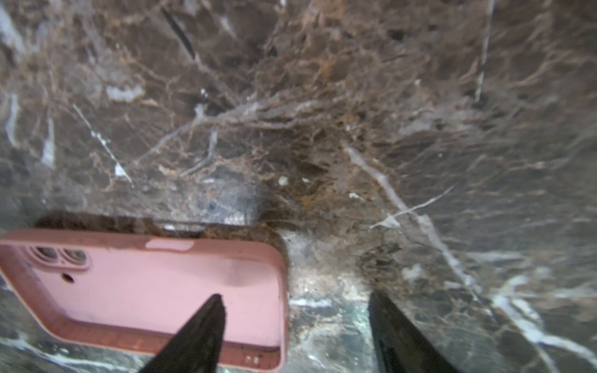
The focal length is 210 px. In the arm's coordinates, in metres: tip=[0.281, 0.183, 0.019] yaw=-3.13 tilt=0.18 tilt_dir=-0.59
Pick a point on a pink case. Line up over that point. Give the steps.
Pink case: at (155, 283)
Spot straight below the gripper: (299, 287)
Error right in the image ≈ -0.078 m
Error up in the image ≈ -0.007 m
Image right, in the arm's axes = (cos(yaw), sin(yaw)) = (cos(-3.13), sin(-3.13)) = (-1.000, -0.012)
Image up, in the arm's axes = (-sin(yaw), cos(yaw)) = (0.012, -1.000)
Move = error right · image right + error up · image up = -0.078 · (-1.000, -0.012) + (-0.007) · (0.012, -1.000) = (0.078, 0.008) m
Target = tip + move = (0.281, 0.183) + (0.078, 0.008) = (0.359, 0.191) m
Distance to move = √(0.078² + 0.008²) = 0.078 m
Lined up already (within 0.02 m)? 0.078 ≥ 0.02, so no
